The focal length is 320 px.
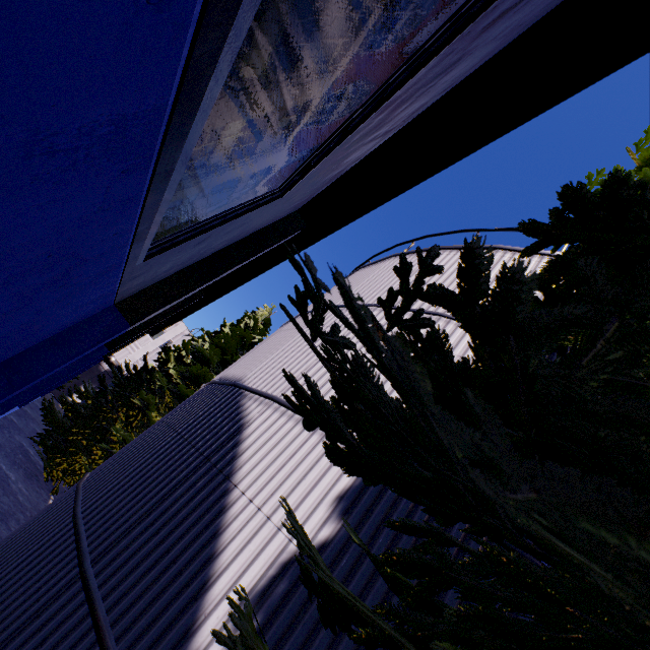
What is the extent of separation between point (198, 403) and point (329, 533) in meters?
4.37

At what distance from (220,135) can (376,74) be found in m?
1.68

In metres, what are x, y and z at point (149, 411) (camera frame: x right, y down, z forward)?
(-8.53, 4.23, 15.82)

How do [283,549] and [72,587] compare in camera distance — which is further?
[72,587]

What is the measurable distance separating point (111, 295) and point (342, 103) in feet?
14.2

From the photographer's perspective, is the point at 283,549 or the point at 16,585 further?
the point at 16,585

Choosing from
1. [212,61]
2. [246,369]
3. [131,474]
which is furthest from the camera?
[246,369]

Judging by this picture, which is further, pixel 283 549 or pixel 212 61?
pixel 283 549

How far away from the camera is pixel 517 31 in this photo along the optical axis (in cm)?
397

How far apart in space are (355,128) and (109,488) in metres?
6.49

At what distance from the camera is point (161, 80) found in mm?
1324

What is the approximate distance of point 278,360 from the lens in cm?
685

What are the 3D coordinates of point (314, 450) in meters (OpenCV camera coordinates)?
(-0.14, 1.69, 4.39)

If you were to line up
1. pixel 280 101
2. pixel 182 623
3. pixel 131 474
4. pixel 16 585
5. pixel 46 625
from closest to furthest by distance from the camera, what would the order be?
pixel 280 101 < pixel 182 623 < pixel 46 625 < pixel 16 585 < pixel 131 474

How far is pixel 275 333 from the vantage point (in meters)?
9.30

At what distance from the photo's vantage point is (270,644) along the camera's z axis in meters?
2.91

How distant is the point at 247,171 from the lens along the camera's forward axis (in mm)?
3549

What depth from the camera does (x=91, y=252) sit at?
2762 millimetres

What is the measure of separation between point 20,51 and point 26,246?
150 centimetres

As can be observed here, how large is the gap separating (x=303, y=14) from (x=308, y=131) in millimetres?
1871

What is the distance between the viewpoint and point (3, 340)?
154 inches

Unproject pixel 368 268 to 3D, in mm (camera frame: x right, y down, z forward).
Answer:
(1383, -1806, 10414)

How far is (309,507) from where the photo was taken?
379 centimetres
